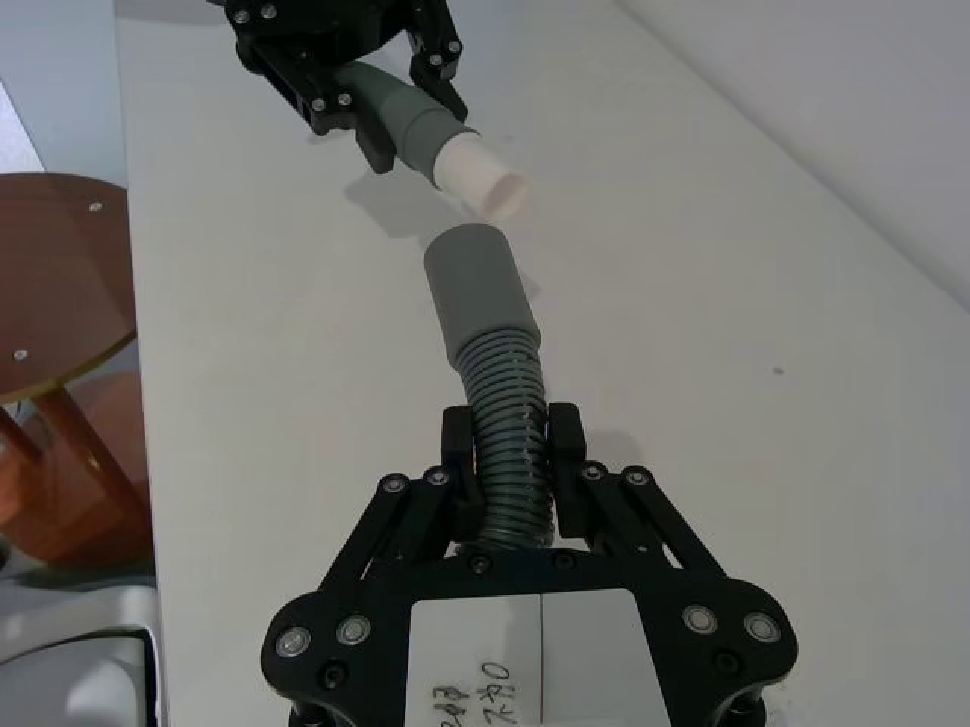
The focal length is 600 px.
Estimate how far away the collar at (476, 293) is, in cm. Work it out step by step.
Real size ≈ 2.7 cm
Endpoints: (436, 307), (520, 278)
Size in the image = √((520 - 436)² + (307 - 278)²) = 89 px
Distance = focal length × real size / size in the image = 600 × 2.7 / 89 = 18.2 cm
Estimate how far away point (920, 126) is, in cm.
37.4
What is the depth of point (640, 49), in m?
0.512
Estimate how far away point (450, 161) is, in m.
0.209
